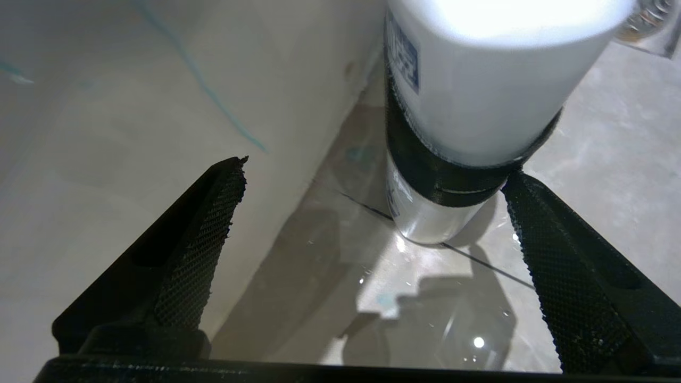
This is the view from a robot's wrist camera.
What is the depth value of pixel (558, 172)? -> Approx. 10.7 inches
Say which is more distant from the camera: pixel (466, 234) or pixel (375, 79). -> Pixel (375, 79)
What is the depth value of pixel (316, 221)? -> Approx. 11.1 inches
Is pixel (640, 145) at less than 21 inches from the camera? True or false? -> True
What's the distance from my viewpoint to pixel (259, 341)? -> Approx. 10.1 inches
Distance of pixel (668, 121) from the lens? -> Approx. 10.9 inches
